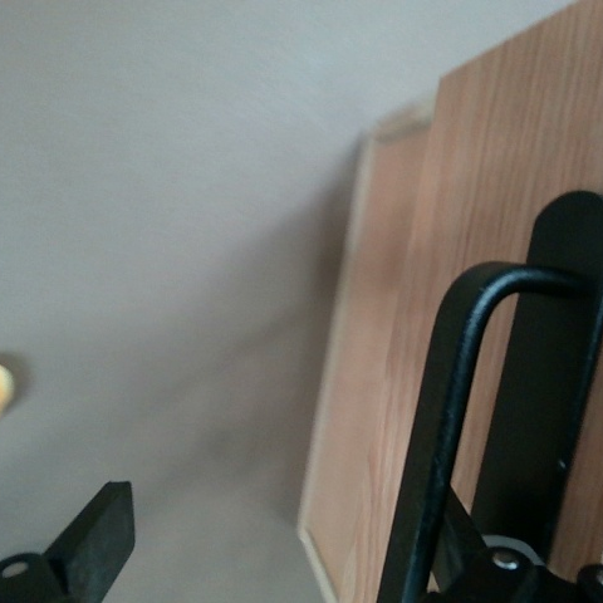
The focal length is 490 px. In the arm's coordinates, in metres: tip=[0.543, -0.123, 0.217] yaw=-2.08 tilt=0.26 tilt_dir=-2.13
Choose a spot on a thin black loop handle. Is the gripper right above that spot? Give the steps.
Thin black loop handle: pixel (457, 403)
Spot straight below the gripper: (221, 337)
Gap right in the image ≈ 0.034 m
Gap up in the image ≈ 0.038 m, ignoring height (the point only appears below the landing spot because of the viewpoint)
Image right, in the arm's axes = (cos(yaw), sin(yaw)) = (cos(-2.08), sin(-2.08)) = (-0.487, -0.873)
Image up, in the arm's axes = (-sin(yaw), cos(yaw)) = (0.873, -0.487)
Move = gap right · image right + gap up · image up = 0.034 · (-0.487, -0.873) + 0.038 · (0.873, -0.487) = (0.017, -0.048) m
Target = tip + move = (0.543, -0.123) + (0.017, -0.048) = (0.560, -0.171) m
Length of the move = √(0.017² + (-0.048)²) = 0.051 m
Lined up (within 0.02 m)? 0.051 ≥ 0.02, so no
